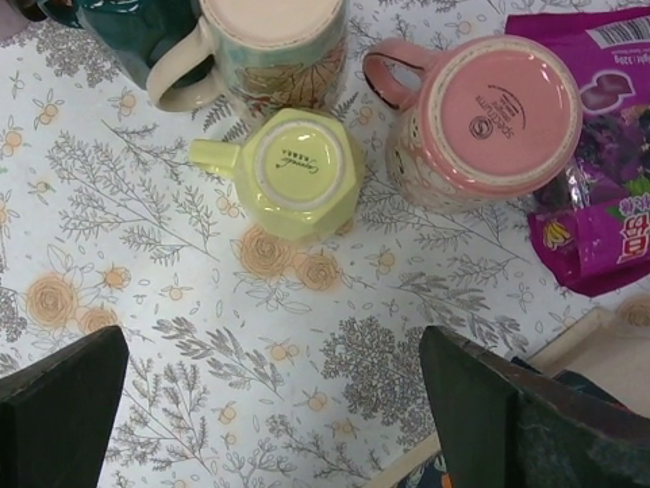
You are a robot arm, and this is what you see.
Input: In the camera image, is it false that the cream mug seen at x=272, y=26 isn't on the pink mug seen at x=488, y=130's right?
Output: no
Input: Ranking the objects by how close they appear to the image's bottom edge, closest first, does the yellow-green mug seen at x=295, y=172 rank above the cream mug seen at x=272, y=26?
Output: yes
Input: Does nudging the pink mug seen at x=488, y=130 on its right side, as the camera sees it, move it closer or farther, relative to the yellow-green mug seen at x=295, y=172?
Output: closer
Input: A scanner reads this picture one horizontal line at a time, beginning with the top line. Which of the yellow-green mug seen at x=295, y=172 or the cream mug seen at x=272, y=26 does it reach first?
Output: the cream mug
